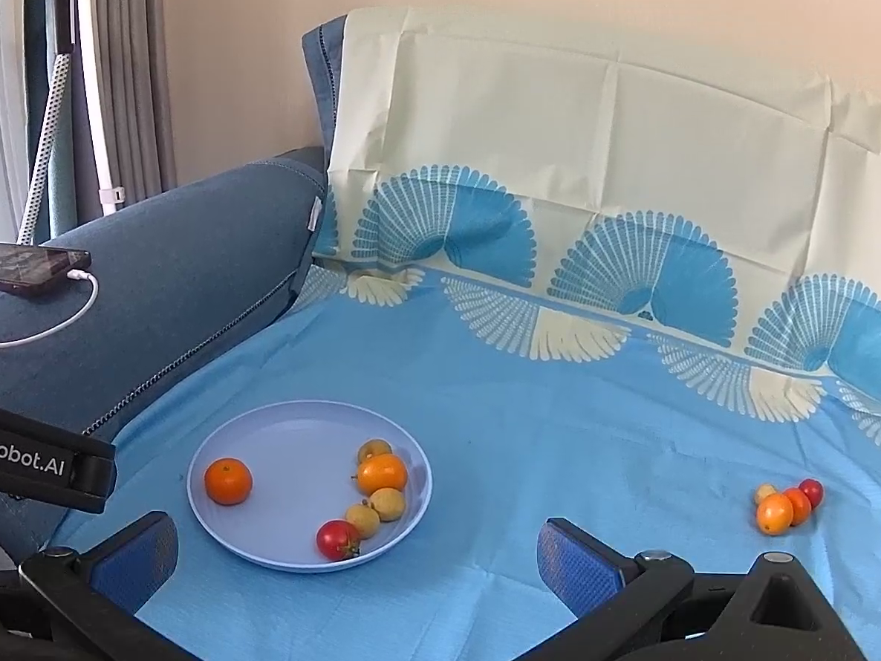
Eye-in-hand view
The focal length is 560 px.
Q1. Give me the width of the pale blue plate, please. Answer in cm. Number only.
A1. 18.9

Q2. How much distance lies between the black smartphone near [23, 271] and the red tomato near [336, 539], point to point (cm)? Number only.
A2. 34.7

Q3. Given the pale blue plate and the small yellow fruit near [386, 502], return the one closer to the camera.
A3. small yellow fruit

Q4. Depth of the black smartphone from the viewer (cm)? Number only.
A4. 41.2

